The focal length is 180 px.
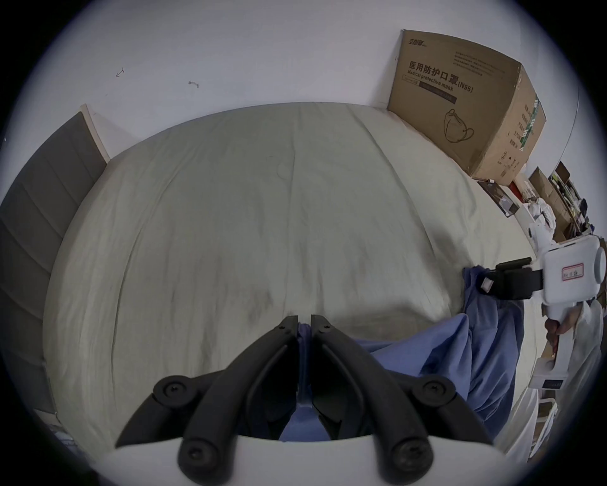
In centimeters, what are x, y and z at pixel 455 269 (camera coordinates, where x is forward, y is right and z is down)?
(21.8, 24.1, 4.0)

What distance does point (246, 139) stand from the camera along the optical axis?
40.1cm

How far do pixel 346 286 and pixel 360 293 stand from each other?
0.018 m

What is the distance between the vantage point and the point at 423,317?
0.182 metres

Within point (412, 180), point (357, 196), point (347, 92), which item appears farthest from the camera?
point (347, 92)

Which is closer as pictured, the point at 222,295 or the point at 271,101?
the point at 222,295

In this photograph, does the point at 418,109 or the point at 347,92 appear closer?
the point at 418,109

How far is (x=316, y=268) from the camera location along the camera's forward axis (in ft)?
0.707

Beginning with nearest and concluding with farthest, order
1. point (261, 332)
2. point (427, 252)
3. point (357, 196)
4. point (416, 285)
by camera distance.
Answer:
point (261, 332)
point (416, 285)
point (427, 252)
point (357, 196)

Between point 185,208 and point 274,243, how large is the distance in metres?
0.178

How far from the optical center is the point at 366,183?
310 mm

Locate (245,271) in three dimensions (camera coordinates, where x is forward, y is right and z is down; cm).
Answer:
(20.9, -7.1, 3.4)

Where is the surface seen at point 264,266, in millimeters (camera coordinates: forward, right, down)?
(214, -48, 27)

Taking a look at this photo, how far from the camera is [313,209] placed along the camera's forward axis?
26.7cm

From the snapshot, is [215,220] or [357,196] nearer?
[215,220]

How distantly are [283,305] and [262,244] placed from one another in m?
0.085

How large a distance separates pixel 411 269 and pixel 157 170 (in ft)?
1.931

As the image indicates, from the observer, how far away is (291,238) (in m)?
0.238

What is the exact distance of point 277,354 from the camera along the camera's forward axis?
71mm

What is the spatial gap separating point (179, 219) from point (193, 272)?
0.361 ft

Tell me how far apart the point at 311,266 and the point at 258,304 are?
77mm

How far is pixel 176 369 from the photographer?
0.453 feet

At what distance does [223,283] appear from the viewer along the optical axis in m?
0.200
